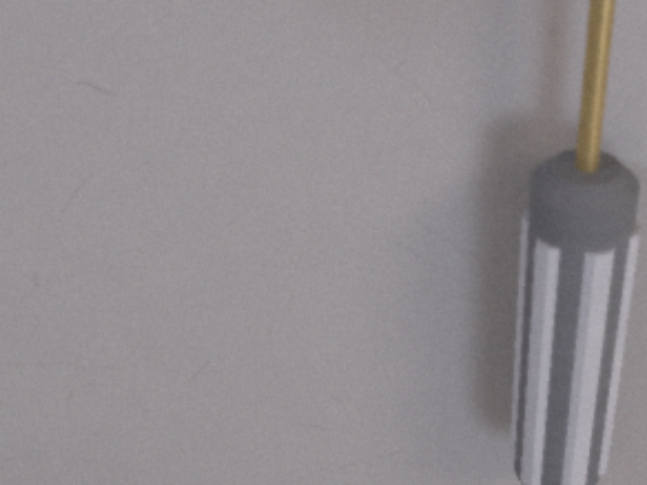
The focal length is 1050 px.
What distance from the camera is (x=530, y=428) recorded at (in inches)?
6.99

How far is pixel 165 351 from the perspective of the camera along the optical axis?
20.9cm

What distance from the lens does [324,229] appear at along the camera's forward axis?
0.600ft

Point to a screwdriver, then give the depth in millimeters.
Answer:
(579, 246), 153 millimeters

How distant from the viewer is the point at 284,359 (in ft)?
0.667
